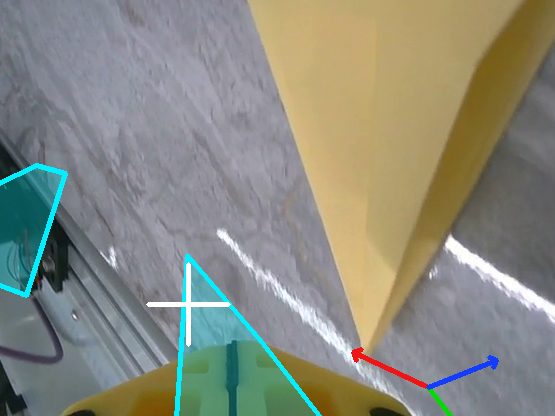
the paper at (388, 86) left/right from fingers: 4.2 centimeters right
